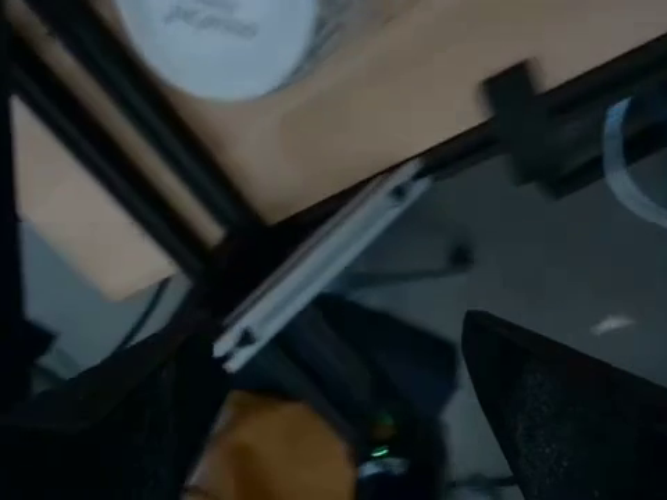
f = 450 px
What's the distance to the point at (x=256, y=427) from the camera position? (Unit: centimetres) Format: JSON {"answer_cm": 88.6}
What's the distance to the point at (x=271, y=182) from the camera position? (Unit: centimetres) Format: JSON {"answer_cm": 28.5}
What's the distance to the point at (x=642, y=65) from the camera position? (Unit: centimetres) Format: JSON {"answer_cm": 20.9}
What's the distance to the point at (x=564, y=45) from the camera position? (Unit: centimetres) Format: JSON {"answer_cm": 21.0}
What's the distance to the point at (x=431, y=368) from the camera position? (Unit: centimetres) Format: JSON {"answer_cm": 80.2}
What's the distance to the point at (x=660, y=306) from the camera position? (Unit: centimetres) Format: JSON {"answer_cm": 125.7}
